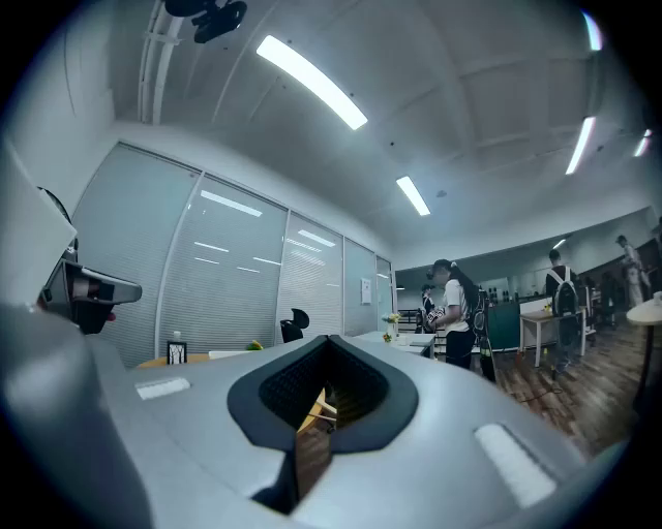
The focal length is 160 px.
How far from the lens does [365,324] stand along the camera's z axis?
252.3 centimetres

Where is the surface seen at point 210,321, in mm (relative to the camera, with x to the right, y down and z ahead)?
(-983, 530, 1067)

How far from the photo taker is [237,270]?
1.33 meters

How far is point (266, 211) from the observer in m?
1.67

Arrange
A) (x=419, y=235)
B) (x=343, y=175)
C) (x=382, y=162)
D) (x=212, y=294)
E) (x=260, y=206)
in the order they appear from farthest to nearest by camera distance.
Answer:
(x=419, y=235), (x=343, y=175), (x=382, y=162), (x=260, y=206), (x=212, y=294)

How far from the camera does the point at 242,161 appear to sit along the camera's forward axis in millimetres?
1533

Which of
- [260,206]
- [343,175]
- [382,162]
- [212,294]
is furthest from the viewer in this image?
[343,175]

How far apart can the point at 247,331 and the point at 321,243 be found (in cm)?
143.4

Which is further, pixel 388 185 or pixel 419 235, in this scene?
pixel 419 235

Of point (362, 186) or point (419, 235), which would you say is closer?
point (362, 186)

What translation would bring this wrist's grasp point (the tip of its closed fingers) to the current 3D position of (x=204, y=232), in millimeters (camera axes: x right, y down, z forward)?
(-1100, -281, 1062)

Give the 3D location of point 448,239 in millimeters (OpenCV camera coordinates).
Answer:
(2736, -441, 3030)

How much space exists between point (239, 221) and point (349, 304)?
1860mm

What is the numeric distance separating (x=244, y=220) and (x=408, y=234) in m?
3.74

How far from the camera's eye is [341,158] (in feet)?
7.85

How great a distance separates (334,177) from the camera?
2748mm

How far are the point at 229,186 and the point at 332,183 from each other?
1829mm

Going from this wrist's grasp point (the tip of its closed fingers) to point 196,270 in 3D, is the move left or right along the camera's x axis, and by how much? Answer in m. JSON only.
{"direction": "left", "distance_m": 1.099}

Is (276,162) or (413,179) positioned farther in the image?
(413,179)

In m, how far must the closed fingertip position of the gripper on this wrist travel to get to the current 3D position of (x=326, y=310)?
1.98

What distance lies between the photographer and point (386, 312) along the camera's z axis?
10.545 ft

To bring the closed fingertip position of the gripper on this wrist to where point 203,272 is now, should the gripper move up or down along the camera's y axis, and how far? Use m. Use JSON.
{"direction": "down", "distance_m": 0.064}

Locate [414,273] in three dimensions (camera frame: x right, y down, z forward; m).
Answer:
(2.533, 0.437, 4.248)

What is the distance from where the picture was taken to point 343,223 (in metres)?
2.69

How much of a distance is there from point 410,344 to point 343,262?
57.96 inches

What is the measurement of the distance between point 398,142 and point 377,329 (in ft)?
10.91

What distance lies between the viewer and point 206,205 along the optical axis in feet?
3.96
